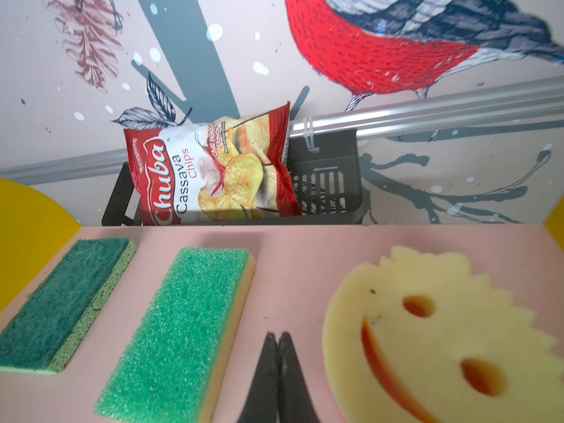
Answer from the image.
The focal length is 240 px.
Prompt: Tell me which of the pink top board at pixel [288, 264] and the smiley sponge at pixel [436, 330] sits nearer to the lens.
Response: Going with the smiley sponge.

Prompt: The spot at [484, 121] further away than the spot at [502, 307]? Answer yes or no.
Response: yes

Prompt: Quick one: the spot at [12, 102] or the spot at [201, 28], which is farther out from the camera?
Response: The spot at [12, 102] is deeper.

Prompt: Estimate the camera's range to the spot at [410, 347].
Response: 4.7 inches or so.

